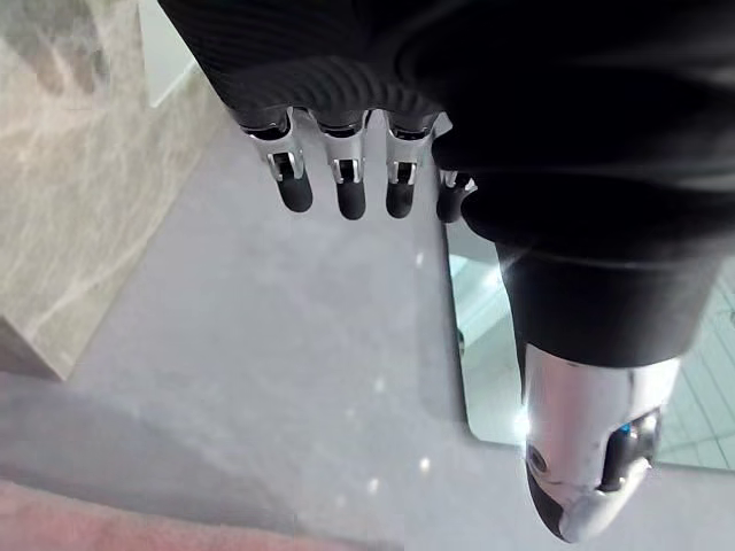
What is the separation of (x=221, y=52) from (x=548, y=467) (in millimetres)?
114

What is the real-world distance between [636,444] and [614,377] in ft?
0.071

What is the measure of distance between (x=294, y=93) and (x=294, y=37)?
0.056 ft

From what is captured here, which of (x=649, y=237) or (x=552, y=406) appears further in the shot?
(x=552, y=406)

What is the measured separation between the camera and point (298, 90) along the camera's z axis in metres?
0.078

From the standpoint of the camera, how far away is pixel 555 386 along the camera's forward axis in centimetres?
6.9

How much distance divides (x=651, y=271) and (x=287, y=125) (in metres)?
0.111

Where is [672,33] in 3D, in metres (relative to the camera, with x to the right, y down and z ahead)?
(0.034, -0.029, 0.040)

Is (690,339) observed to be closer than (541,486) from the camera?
Yes

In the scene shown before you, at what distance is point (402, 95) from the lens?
75 mm

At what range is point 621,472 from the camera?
0.074 m

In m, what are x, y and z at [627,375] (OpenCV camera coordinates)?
(0.044, 0.016, 0.061)

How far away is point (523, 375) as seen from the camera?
0.078 meters

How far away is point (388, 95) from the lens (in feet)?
0.250

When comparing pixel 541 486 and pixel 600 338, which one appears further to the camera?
pixel 541 486

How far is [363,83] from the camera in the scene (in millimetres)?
72

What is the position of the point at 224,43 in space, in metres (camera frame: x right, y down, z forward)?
(-0.029, -0.046, 0.066)

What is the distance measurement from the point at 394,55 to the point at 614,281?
0.053 metres

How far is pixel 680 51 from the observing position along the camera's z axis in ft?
0.134

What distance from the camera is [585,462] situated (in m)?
0.074

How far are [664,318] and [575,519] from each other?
0.197ft
